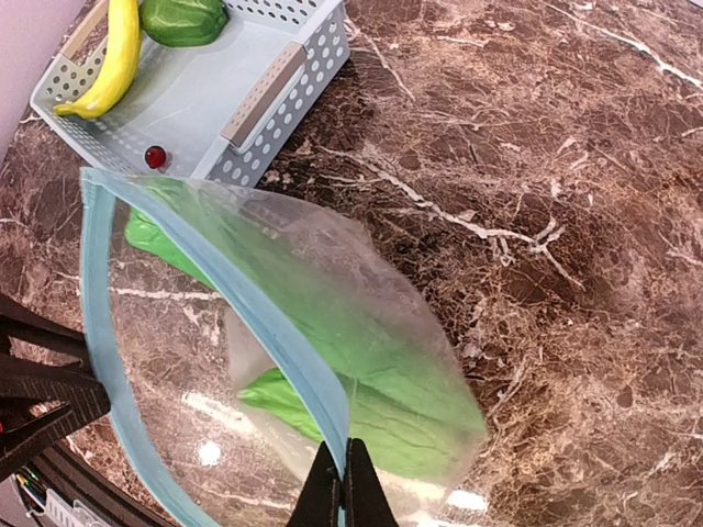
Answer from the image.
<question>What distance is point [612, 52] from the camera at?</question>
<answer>about 252 mm</answer>
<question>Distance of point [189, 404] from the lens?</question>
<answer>about 281 mm</answer>
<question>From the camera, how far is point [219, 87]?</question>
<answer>about 320 mm</answer>
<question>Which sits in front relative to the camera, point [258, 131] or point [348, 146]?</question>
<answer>point [258, 131]</answer>
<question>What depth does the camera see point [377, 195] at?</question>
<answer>about 276 mm</answer>
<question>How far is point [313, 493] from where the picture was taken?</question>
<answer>about 67 mm</answer>
